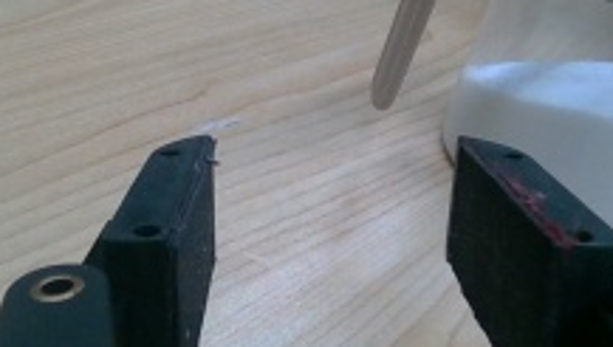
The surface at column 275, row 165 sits 20 cm from the camera.
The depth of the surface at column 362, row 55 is 27 cm.
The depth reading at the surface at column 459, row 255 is 10 cm.
